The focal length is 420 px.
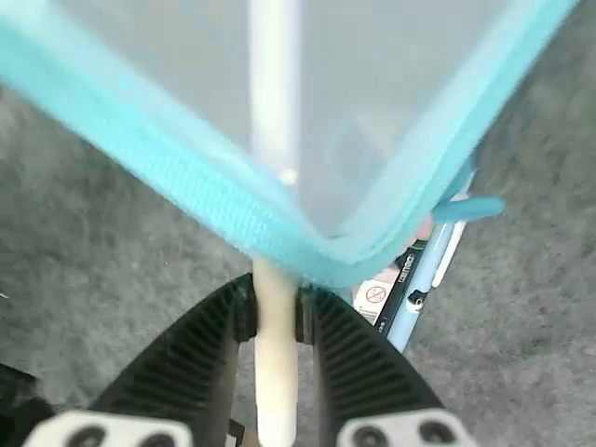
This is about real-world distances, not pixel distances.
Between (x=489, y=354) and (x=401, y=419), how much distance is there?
190 millimetres

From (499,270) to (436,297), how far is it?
35mm

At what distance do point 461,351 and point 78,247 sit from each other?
214mm

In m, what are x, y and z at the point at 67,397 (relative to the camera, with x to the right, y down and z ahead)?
(-0.146, 0.106, 0.257)

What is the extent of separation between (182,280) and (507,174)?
0.559ft

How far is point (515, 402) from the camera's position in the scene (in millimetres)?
256

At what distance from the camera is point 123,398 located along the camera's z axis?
0.08 metres

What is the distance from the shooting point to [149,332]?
0.24 metres

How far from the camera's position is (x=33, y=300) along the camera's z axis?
0.746 ft

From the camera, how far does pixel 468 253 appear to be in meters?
0.21

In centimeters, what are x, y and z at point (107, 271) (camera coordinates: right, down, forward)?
(-10.4, 2.5, 22.0)

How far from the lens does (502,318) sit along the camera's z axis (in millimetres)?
231

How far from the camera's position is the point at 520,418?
261mm

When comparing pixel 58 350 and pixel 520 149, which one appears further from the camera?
pixel 58 350

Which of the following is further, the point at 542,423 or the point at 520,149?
the point at 542,423

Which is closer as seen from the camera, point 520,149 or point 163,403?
point 163,403

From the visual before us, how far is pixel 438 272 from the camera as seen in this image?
20.6cm

